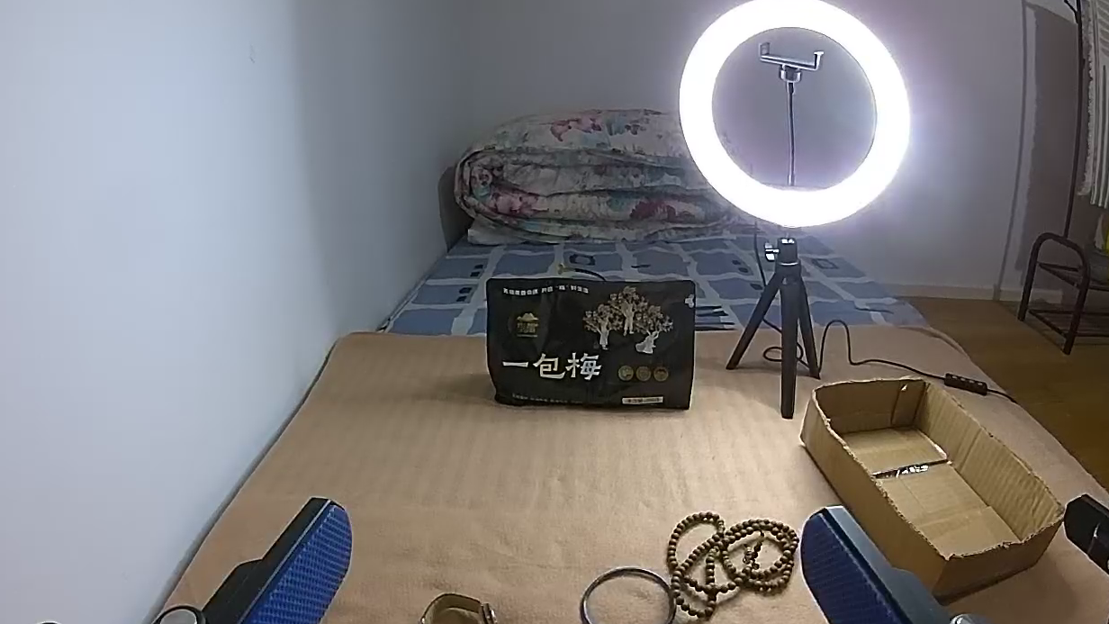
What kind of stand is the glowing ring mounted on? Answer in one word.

Tripod

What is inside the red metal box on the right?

The box is brown cardboard, not red metal.

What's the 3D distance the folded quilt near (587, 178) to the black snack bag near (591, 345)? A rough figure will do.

32 inches

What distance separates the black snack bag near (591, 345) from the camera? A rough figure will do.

24 inches

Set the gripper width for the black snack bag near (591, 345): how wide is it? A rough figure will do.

6 inches

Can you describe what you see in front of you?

I see a bed with a peach-coloured cover holding a black package, a lit ring light, an open box, a string of beads and a few small items, with a folded floral quilt at the far end.

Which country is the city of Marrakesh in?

Marrakesh is in Morocco.

